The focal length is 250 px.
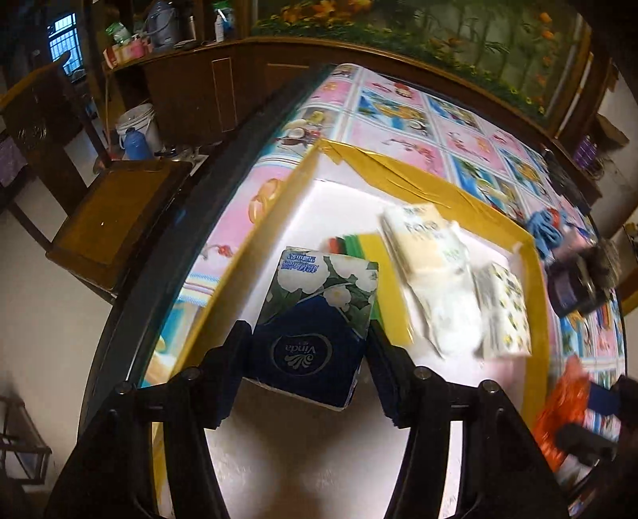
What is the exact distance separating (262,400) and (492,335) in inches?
6.13

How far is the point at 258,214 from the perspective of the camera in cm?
19.4

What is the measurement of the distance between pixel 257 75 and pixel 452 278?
54.29 inches

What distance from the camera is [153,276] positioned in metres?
0.160

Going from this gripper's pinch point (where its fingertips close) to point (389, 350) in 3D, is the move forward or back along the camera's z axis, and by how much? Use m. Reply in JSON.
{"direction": "back", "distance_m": 0.037}

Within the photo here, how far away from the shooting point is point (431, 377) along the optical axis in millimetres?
73

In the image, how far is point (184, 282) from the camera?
0.163 meters

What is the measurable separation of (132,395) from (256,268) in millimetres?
105

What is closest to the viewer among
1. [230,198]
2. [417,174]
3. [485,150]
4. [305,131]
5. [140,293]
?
[140,293]

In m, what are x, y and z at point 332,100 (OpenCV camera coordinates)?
(0.039, -0.244, 0.313)

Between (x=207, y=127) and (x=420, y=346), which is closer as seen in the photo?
(x=420, y=346)

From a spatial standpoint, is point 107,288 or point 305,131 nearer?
point 305,131

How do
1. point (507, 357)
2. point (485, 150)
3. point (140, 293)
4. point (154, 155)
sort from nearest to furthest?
point (507, 357) < point (140, 293) < point (485, 150) < point (154, 155)

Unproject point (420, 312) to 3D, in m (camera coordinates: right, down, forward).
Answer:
(0.077, 0.033, 0.153)

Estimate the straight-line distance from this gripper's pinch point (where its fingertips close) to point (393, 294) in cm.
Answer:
6.0

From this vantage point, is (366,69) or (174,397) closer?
(174,397)

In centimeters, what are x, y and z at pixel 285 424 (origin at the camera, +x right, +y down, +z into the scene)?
(-1.2, 9.2, 11.9)

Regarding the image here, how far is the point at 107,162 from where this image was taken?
1.971ft

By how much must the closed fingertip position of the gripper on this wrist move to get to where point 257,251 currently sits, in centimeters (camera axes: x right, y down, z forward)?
(-3.0, -4.2, 1.8)

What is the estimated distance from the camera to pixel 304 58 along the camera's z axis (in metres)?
0.907

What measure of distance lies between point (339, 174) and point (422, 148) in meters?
0.166

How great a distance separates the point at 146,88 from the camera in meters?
1.089

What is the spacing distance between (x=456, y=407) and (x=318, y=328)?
69 mm

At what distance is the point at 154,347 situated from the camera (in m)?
0.137

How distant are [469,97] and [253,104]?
1.183 meters

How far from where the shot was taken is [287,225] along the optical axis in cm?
18.4

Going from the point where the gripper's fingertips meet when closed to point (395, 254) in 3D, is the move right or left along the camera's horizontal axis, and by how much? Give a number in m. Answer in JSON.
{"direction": "right", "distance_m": 0.062}
